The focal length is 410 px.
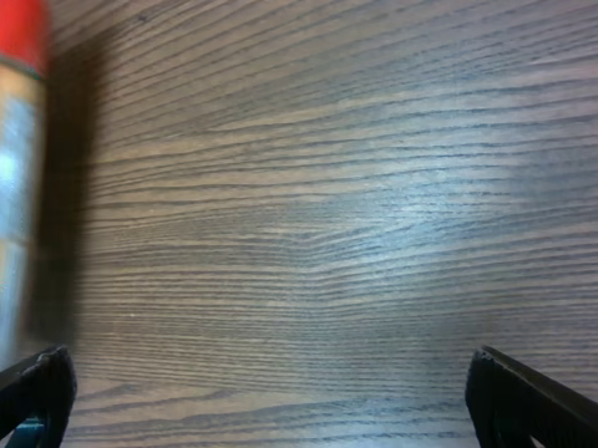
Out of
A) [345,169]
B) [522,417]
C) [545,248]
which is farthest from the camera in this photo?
[345,169]

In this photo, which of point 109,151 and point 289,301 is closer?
point 289,301

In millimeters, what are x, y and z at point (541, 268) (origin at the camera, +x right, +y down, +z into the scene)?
(114, 21, 199)

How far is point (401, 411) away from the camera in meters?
0.213

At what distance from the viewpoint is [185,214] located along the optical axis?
0.848 feet

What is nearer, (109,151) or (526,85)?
(526,85)

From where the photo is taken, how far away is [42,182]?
0.299 metres

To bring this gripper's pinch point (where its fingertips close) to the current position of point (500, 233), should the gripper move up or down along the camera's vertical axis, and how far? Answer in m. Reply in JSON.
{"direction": "up", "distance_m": 0.030}

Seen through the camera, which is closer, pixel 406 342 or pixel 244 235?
pixel 406 342

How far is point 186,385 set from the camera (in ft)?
0.825

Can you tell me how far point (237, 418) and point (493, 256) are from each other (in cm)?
17.0

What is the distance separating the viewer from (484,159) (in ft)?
0.684

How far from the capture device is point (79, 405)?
0.276 metres

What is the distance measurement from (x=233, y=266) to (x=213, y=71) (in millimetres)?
127

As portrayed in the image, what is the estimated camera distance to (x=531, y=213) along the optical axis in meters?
0.201

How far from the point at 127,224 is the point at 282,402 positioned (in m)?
0.154

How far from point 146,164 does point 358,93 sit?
0.481 feet

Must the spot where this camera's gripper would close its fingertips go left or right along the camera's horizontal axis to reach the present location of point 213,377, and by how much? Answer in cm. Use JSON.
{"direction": "left", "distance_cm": 4.6}

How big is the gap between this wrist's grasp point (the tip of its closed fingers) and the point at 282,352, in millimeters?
145

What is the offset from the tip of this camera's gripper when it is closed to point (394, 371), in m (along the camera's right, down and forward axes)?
(0.057, 0.043, 0.121)

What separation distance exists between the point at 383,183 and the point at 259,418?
15.3 cm

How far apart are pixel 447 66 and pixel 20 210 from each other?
26.9 centimetres

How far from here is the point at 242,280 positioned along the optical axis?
24.4 centimetres

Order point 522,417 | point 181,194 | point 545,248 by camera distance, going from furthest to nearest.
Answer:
1. point 181,194
2. point 545,248
3. point 522,417

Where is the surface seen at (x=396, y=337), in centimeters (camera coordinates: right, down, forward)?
(5.1, 6.0, 21.6)

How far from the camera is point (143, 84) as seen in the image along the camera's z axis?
0.897 ft

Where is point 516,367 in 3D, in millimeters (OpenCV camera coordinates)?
(43, 29, 83)
